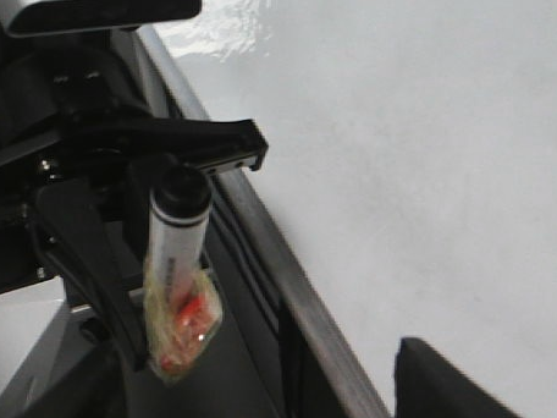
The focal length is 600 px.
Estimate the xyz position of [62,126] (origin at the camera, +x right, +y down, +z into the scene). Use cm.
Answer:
(-7.8, -3.0, 21.7)

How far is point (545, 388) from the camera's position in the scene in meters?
0.251

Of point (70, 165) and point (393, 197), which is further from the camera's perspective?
point (393, 197)

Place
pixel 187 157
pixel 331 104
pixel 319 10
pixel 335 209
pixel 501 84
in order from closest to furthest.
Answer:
pixel 187 157
pixel 501 84
pixel 335 209
pixel 331 104
pixel 319 10

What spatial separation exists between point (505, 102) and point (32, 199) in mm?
231

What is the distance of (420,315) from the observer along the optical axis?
30.1cm

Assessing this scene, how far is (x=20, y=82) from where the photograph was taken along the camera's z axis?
226 millimetres

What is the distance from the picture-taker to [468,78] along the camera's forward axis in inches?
13.07

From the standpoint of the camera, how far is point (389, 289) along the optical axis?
1.046ft

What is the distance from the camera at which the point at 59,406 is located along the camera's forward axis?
0.085 m

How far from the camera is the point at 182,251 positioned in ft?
0.512

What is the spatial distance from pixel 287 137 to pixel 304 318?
0.141m

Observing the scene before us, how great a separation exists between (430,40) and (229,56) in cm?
20.5

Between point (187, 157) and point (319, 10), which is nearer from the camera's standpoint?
point (187, 157)

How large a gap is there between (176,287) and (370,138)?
0.225 metres

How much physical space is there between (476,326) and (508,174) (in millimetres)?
75

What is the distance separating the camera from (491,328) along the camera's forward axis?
0.275 meters

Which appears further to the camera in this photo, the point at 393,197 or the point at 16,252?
the point at 393,197

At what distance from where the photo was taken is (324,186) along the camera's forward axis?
1.249 feet

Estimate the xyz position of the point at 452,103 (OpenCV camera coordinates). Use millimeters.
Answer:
(95, -58, 333)

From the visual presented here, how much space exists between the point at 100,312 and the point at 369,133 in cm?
22.1

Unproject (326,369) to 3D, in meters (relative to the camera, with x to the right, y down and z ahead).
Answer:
(0.026, 0.085, 0.317)

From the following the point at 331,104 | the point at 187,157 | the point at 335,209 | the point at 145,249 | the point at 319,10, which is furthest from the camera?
the point at 319,10
